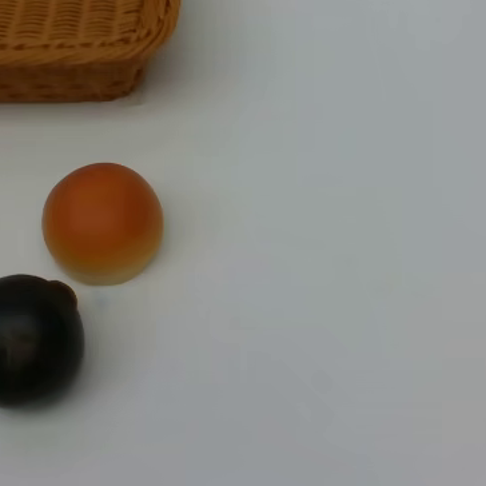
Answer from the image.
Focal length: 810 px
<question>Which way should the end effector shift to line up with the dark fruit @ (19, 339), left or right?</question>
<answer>left</answer>
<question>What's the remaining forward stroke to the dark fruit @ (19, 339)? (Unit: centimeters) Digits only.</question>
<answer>21.4</answer>
